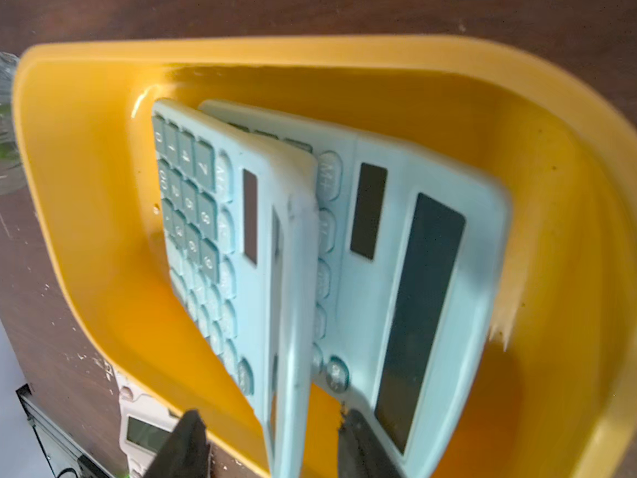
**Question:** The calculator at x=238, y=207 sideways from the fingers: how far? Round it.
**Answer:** left 1 cm

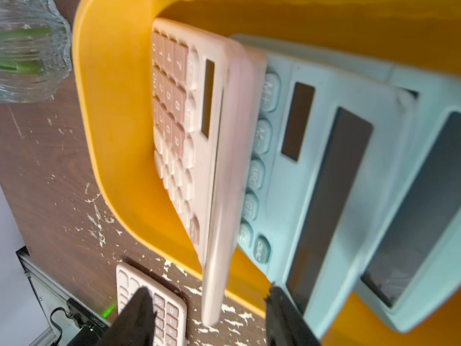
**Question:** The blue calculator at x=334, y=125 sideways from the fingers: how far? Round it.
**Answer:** right 5 cm

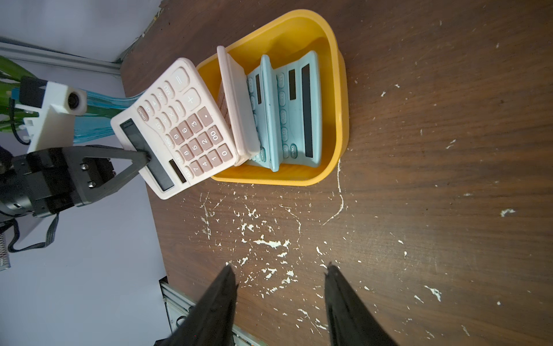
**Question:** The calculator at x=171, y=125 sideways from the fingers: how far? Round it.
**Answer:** left 13 cm

